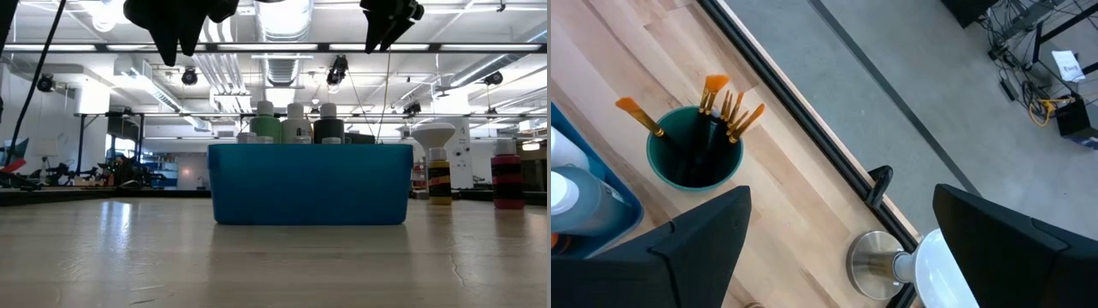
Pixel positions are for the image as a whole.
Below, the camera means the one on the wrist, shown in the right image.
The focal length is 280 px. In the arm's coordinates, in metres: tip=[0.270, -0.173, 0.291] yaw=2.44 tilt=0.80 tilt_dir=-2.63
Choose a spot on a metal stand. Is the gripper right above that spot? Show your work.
Metal stand: at (893, 256)
Spot straight below the gripper: (752, 243)
Error right in the image ≈ 0.183 m
Error up in the image ≈ -0.015 m
Image right, in the arm's axes = (cos(yaw), sin(yaw)) = (cos(2.44), sin(2.44)) = (-0.764, 0.645)
Image up, in the arm's axes = (-sin(yaw), cos(yaw)) = (-0.645, -0.764)
Move = error right · image right + error up · image up = 0.183 · (-0.764, 0.645) + (-0.015) · (-0.645, -0.764) = (-0.130, 0.129) m
New position = tip + move = (0.270, -0.173) + (-0.130, 0.129) = (0.140, -0.044) m
Distance to move = √((-0.130)² + 0.129²) = 0.183 m
Lined up (within 0.02 m)? 0.183 ≥ 0.02, so no
